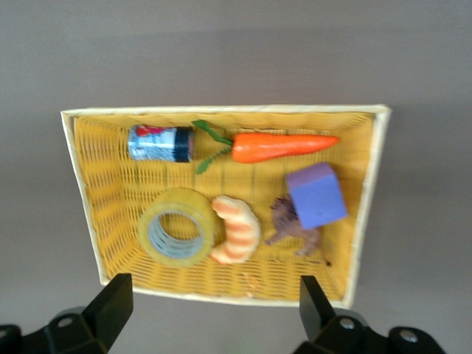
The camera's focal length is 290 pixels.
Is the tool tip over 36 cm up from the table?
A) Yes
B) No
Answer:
B
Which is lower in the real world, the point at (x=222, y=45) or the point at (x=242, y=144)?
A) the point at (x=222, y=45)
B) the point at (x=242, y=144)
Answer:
A
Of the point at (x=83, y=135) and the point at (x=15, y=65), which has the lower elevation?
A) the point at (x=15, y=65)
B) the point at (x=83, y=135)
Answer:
A
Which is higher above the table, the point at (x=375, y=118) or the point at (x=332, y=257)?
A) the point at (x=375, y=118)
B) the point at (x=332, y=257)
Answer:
A
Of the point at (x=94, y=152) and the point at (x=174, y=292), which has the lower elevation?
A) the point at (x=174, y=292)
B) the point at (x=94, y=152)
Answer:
B
